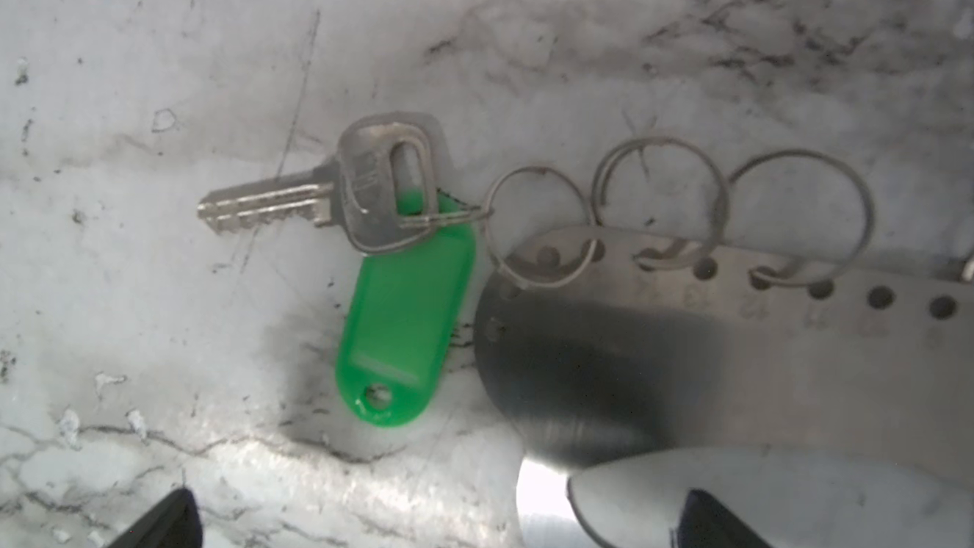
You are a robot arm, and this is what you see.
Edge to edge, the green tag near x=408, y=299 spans 2.2cm.
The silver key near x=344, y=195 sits 10.4cm from the camera.
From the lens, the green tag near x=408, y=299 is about 10.4cm away.
